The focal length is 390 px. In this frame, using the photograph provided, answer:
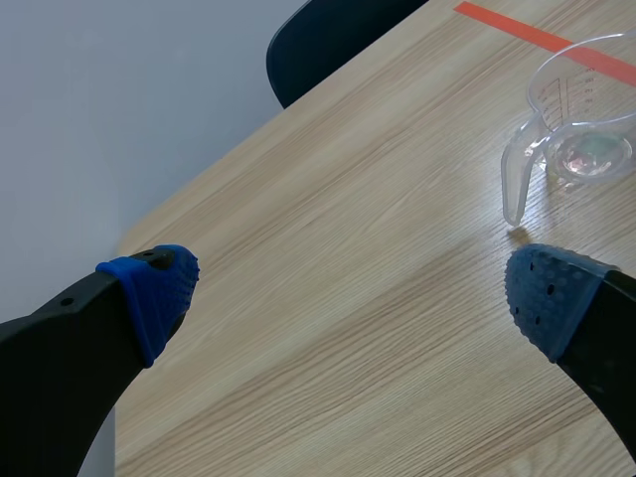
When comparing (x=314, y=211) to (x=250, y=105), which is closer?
(x=314, y=211)

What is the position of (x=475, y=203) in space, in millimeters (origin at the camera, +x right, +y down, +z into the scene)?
(152, -43, 385)

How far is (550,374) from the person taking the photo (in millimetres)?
285

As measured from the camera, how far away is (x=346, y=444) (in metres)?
0.330

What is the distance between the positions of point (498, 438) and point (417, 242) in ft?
0.609

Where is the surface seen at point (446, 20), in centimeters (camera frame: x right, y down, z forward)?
(17.9, -32.4, 55.2)

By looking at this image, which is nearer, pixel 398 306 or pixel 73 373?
pixel 73 373

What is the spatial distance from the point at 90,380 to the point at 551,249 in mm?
104

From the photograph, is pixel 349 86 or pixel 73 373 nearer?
pixel 73 373

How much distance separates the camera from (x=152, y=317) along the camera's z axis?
0.299ft

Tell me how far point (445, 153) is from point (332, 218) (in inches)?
5.80

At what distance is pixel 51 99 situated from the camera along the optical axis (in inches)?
23.39

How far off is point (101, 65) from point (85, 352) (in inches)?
29.49

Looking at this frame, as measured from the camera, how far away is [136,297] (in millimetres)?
85

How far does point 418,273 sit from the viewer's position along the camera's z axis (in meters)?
0.377

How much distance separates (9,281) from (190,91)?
48.4cm

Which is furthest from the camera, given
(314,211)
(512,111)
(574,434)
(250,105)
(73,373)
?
(250,105)

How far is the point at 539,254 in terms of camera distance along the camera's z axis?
0.093 meters

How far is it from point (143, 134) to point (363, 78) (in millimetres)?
425

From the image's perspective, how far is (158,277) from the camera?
0.301ft

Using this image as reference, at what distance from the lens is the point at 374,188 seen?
45.9 cm

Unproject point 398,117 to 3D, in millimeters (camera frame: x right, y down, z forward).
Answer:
(99, -165, 498)

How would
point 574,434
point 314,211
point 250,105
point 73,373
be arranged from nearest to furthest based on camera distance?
point 73,373
point 574,434
point 314,211
point 250,105
